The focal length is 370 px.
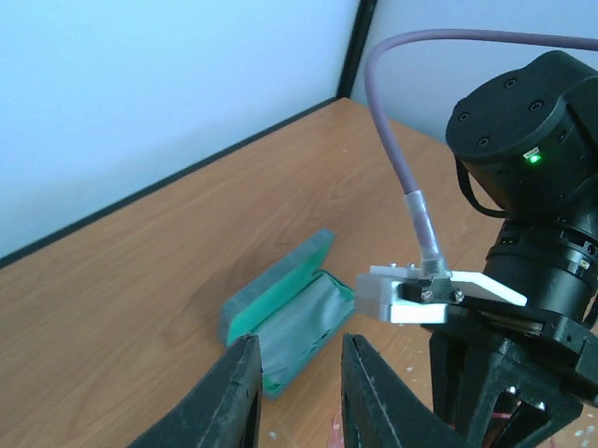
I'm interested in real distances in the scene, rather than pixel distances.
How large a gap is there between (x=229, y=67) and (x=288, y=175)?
0.20 metres

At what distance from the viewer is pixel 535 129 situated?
0.555 feet

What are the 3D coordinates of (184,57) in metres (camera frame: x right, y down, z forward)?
(-0.153, -0.231, 0.499)

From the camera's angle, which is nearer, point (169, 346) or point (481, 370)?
point (481, 370)

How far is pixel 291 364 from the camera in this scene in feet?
1.23

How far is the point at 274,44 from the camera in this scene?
641 mm

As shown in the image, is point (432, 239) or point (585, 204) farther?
point (585, 204)

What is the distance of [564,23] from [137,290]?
0.80 meters

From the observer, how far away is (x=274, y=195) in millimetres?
575

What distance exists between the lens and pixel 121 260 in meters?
0.44

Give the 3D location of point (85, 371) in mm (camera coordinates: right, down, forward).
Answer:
(-198, 137, 340)

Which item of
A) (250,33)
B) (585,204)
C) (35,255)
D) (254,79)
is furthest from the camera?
(254,79)

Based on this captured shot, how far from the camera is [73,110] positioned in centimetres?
41.2

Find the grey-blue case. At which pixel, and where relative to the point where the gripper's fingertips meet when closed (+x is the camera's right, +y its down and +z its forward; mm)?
(280, 312), offset (-18, 61, 309)

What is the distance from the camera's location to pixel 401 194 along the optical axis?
63.6cm

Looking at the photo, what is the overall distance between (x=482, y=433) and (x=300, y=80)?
71.5 centimetres

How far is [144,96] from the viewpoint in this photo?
0.48m
